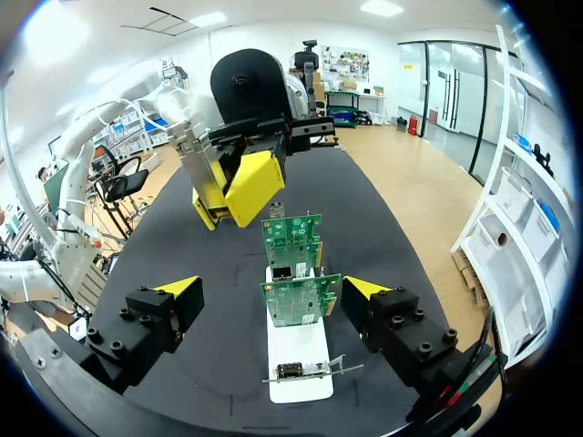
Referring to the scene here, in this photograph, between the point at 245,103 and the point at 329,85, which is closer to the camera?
the point at 245,103

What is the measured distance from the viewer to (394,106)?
142.57 inches

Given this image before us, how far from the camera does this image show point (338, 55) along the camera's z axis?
2.986m

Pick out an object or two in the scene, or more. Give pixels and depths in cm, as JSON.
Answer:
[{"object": "module", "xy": [192, 150], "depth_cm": 7.2}]

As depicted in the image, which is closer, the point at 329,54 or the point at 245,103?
the point at 245,103

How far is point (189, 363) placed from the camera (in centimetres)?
18.9

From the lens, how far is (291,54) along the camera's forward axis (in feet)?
8.915

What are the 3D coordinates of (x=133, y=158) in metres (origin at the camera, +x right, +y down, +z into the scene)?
(-1.536, -0.563, 1.539)

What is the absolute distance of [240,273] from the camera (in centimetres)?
31.9

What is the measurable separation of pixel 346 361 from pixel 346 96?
14.991 ft

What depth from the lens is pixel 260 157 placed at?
0.101 m

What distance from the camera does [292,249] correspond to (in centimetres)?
23.1

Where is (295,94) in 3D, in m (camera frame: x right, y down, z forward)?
(0.022, -0.157, 0.221)

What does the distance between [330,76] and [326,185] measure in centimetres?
413.4

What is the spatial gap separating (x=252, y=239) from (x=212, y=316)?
0.563 feet

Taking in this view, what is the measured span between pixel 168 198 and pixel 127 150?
15.278 ft

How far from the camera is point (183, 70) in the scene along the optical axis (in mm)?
2729

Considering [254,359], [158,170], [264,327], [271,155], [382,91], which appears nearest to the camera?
[271,155]
